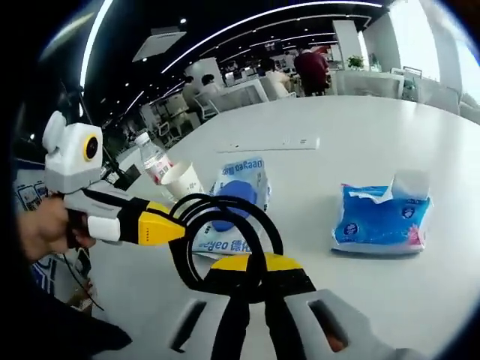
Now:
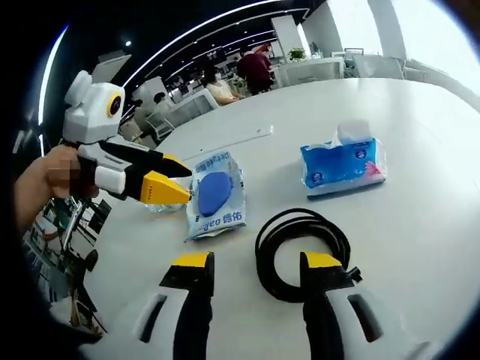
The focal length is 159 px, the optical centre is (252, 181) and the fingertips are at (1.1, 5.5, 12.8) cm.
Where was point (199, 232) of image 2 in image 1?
[203, 249]
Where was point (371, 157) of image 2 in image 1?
[418, 219]
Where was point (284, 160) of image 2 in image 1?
[322, 189]
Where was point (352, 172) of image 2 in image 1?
[391, 233]
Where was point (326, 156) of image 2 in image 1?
[370, 206]
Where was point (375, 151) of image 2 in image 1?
[424, 213]
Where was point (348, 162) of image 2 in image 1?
[391, 219]
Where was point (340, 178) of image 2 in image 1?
[376, 239]
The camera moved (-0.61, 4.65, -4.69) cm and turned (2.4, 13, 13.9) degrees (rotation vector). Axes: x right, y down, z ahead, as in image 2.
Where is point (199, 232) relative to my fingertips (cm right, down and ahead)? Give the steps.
Match in image 1: (203, 249)
Lens distortion: too large to triangulate
Depth ≈ 24.2 cm
Right of the camera ≈ -8.8 cm
Down from the camera ≈ 8.4 cm
From the fingertips = (right, down, depth) - fingertips = (-8.8, 8.4, 24.2) - (1.1, 5.5, 12.8) = (-9.9, 2.9, 11.4) cm
Would the fingertips close on that exact spot? no
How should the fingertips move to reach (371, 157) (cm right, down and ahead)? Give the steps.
Match in image 1: (418, 219)
Lens distortion: too large to triangulate
Depth ≈ 20.3 cm
Right of the camera ≈ 19.4 cm
Down from the camera ≈ -4.0 cm
From the fingertips = (right, down, depth) - fingertips = (19.4, -4.0, 20.3) - (1.1, 5.5, 12.8) = (18.3, -9.5, 7.5) cm
Would the fingertips close on that exact spot? no
